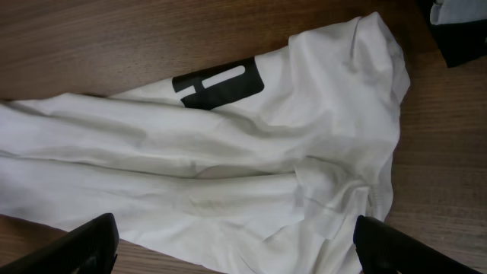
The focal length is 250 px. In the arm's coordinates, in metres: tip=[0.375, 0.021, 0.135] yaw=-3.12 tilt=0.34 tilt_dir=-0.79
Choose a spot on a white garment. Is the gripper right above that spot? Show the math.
White garment: at (294, 144)
Spot straight below the gripper: (275, 151)
Error right in the image ≈ 0.016 m
Error up in the image ≈ 0.008 m
Image right, in the arm's axes = (cos(yaw), sin(yaw)) = (cos(-3.12), sin(-3.12)) = (-1.000, -0.022)
Image up, in the arm's axes = (-sin(yaw), cos(yaw)) = (0.022, -1.000)
Move = error right × image right + error up × image up = 0.016 × (-1.000, -0.022) + 0.008 × (0.022, -1.000) = (-0.016, -0.008) m
Goal = tip + move = (0.375, 0.021) + (-0.016, -0.008) = (0.359, 0.013) m
Distance to move = √((-0.016)² + (-0.008)²) = 0.018 m
Lined up (within 0.02 m)? 0.018 < 0.02, so yes
